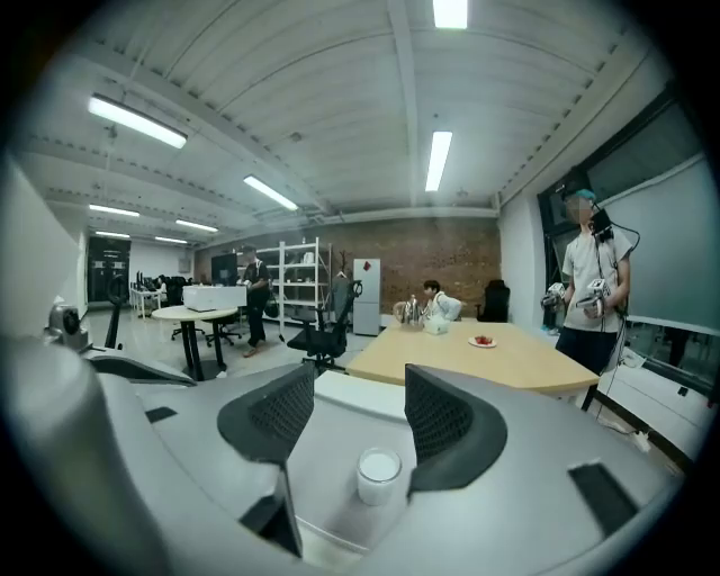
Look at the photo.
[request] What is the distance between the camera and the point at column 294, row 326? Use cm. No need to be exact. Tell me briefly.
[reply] The camera sees the point at column 294, row 326 at a depth of 385 centimeters.
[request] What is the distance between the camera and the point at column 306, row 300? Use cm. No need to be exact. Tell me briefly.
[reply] The camera sees the point at column 306, row 300 at a depth of 403 centimeters.
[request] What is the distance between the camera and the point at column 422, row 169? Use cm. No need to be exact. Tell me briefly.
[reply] The camera sees the point at column 422, row 169 at a depth of 232 centimeters.
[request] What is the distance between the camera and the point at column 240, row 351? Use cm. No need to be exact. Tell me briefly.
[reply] The camera sees the point at column 240, row 351 at a depth of 218 centimeters.
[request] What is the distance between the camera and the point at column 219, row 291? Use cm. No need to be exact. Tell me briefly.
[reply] The camera sees the point at column 219, row 291 at a depth of 160 centimeters.
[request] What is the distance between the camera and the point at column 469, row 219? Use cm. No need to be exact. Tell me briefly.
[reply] The camera sees the point at column 469, row 219 at a depth of 312 centimeters.
